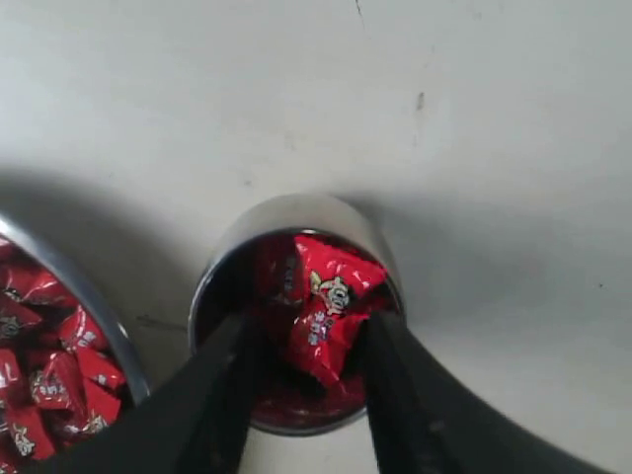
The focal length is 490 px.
**Determine the left-right offset of the bowl at (292, 407) from the fingertips. Report lengths in centimeters.**
left 0.6cm

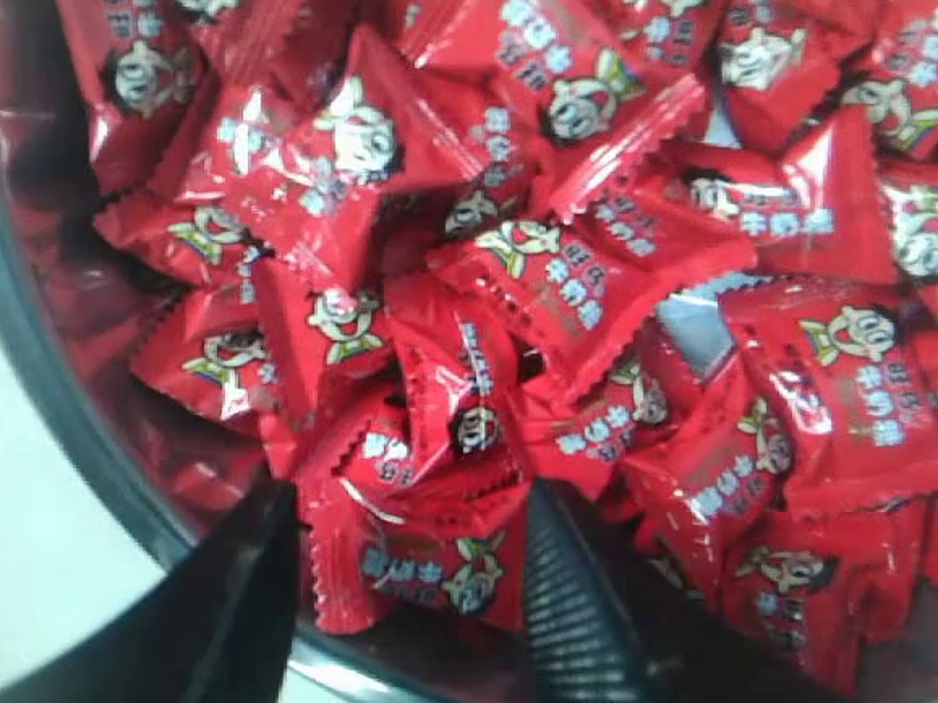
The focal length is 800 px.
**Determine the left-right offset of the bowl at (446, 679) from the fingertips. Report lengths in centimeters.**
right 0.6cm

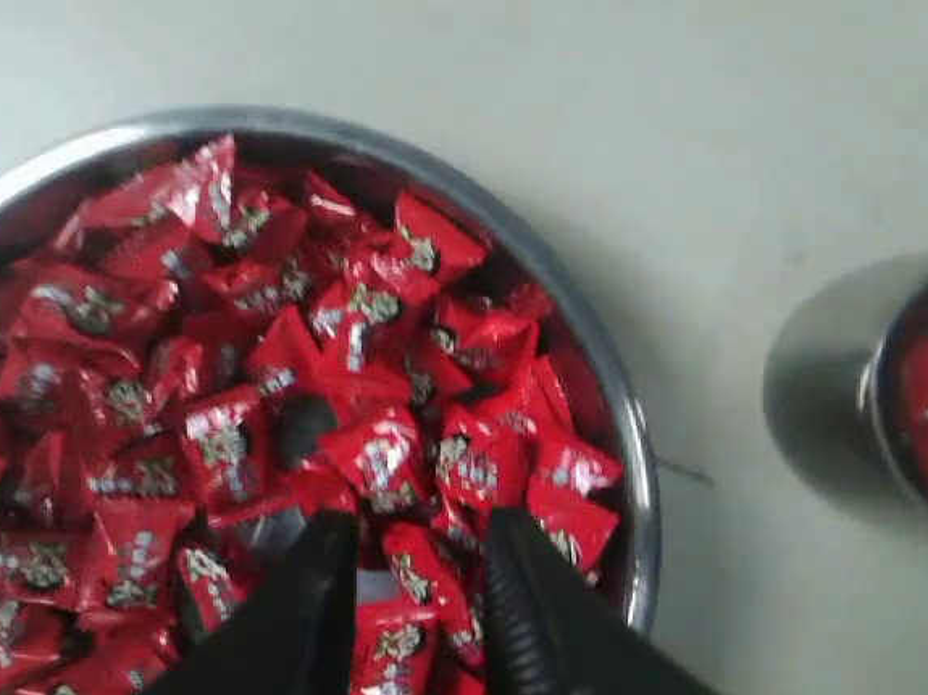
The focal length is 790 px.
**Determine the left-right offset of the bowl at (16, 213) from the fingertips. Report lengths in centimeters.**
left 11.6cm

